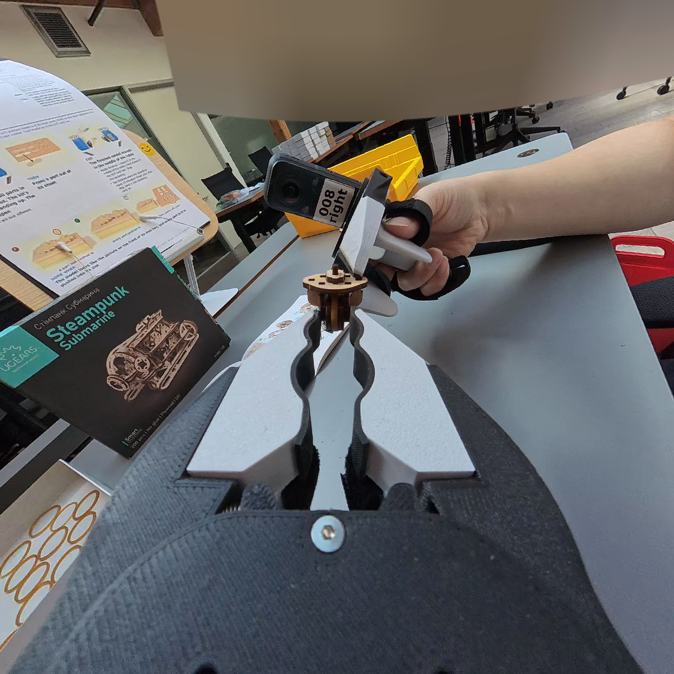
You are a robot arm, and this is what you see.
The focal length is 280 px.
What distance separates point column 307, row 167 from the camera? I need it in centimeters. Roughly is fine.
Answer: The camera is 24 cm from point column 307, row 167.
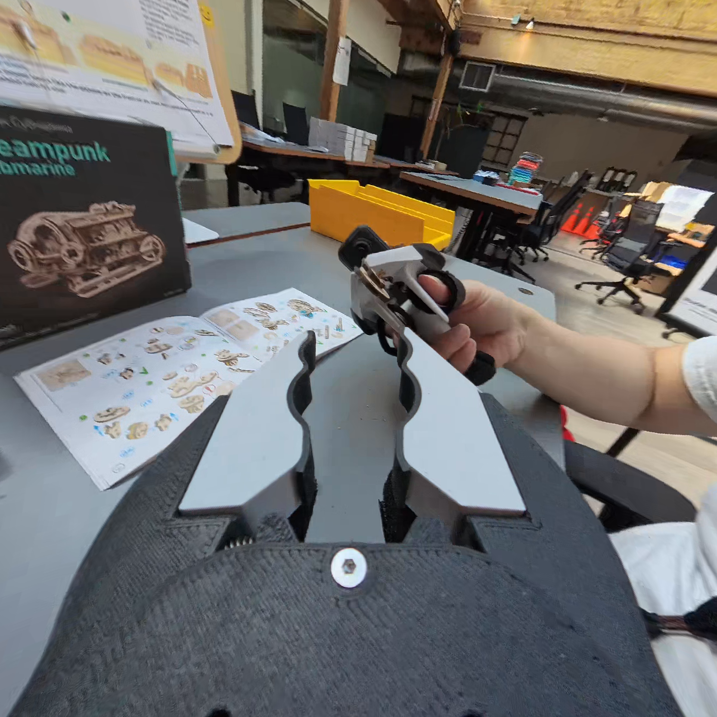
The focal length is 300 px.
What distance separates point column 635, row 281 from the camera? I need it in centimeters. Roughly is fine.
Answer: The camera is 353 cm from point column 635, row 281.
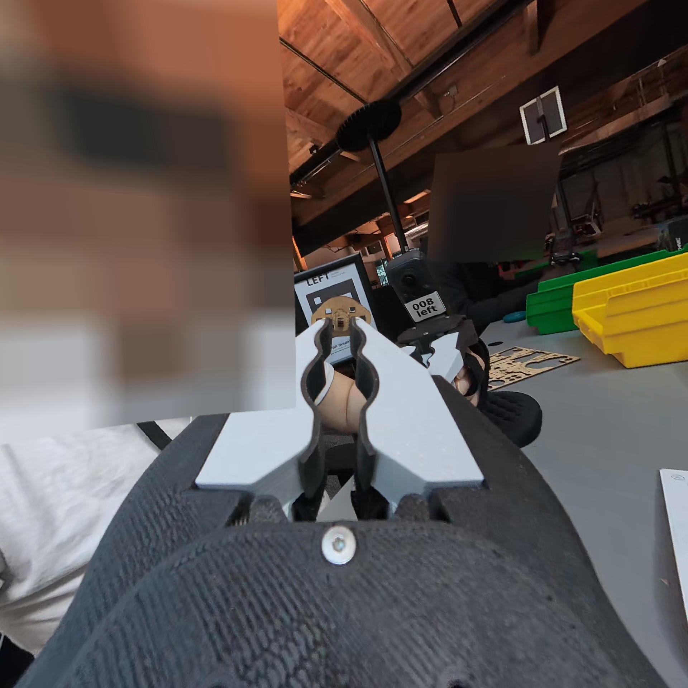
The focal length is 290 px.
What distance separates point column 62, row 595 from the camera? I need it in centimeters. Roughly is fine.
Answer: The camera is 25 cm from point column 62, row 595.
